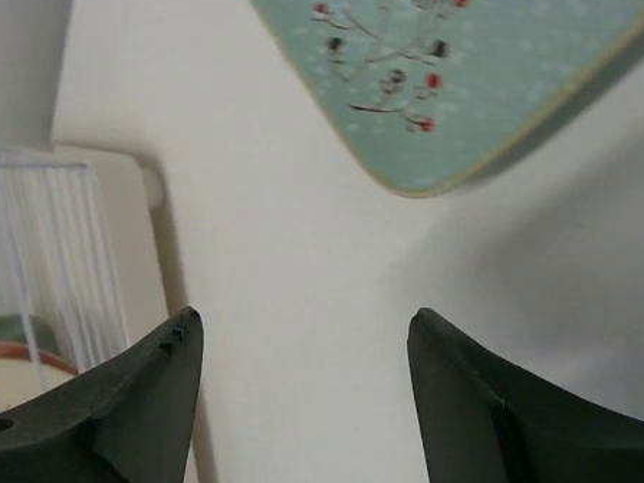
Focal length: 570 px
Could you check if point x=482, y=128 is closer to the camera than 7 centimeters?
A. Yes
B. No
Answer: B
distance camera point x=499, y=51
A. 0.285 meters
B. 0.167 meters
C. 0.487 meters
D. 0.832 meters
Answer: B
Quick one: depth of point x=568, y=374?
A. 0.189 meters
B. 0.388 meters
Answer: A
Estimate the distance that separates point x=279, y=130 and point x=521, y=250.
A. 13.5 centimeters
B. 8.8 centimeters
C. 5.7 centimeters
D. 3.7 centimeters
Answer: A
